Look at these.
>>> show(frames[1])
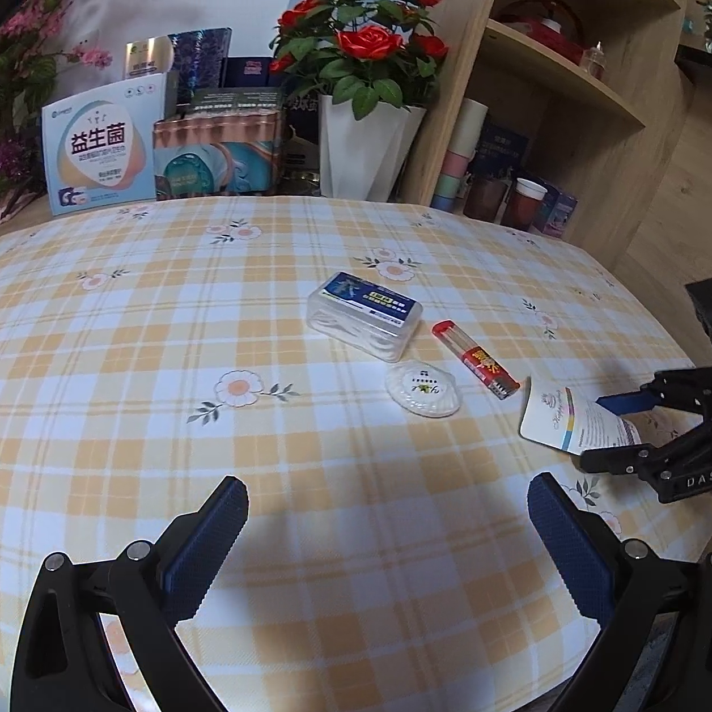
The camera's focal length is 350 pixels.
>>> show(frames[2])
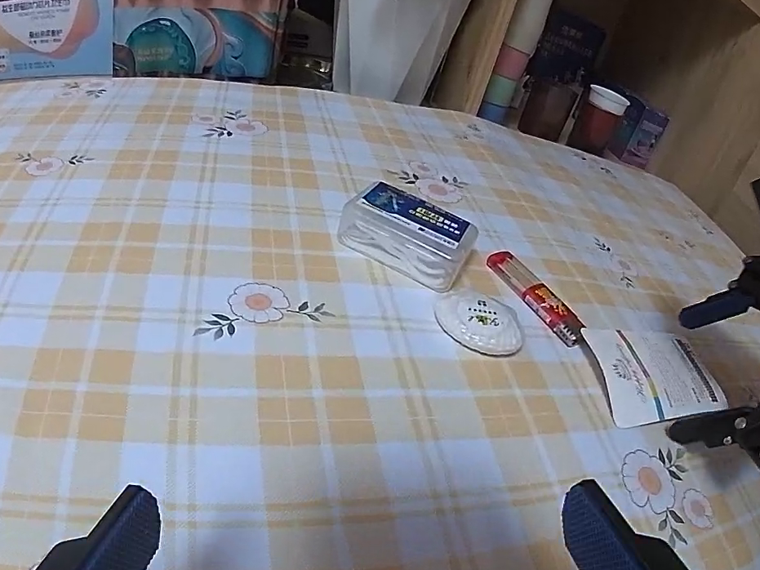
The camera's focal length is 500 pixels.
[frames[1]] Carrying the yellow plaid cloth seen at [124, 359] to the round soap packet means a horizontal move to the right in the frame.
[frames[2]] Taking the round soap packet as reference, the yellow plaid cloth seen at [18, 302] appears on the left side in the photo.
